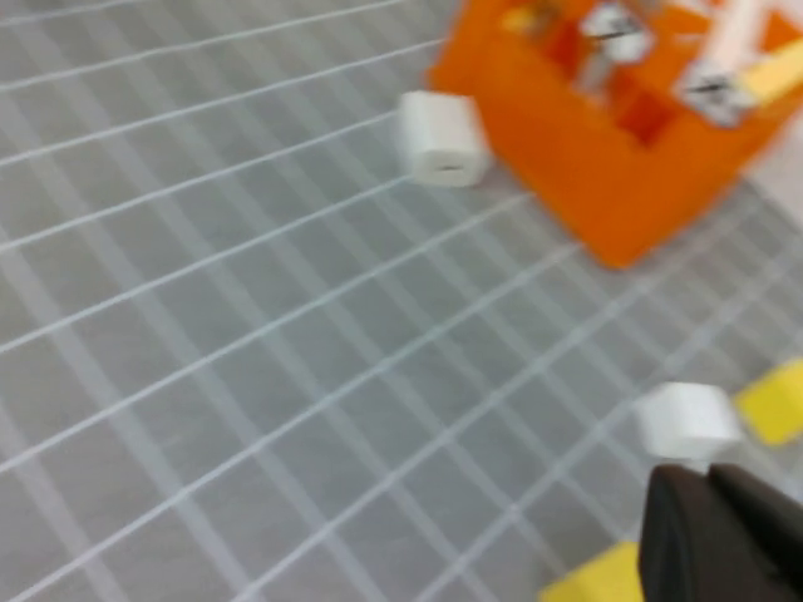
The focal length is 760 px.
Operator: Edge to edge, how wide is the white cube at (x=444, y=147)? Measure in centimeters. Roughly is fine. Format: JSON
Robot: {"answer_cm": 5}
